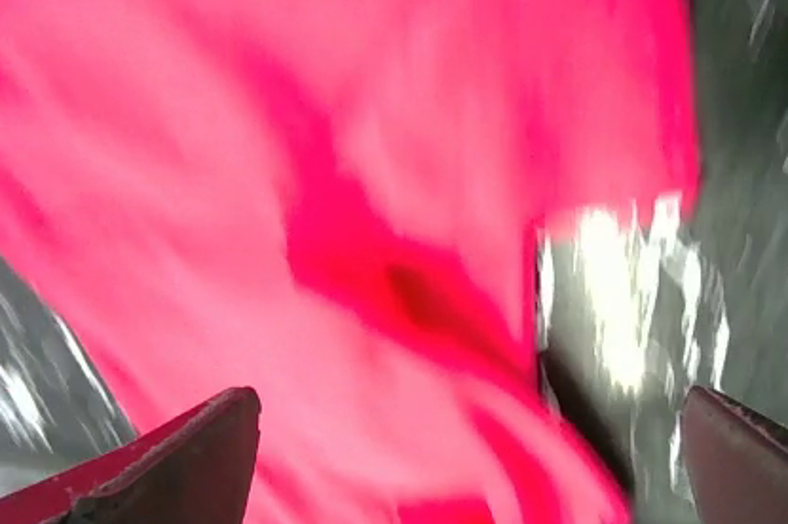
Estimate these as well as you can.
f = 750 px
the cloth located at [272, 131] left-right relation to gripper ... left
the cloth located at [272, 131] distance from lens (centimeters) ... 30.5
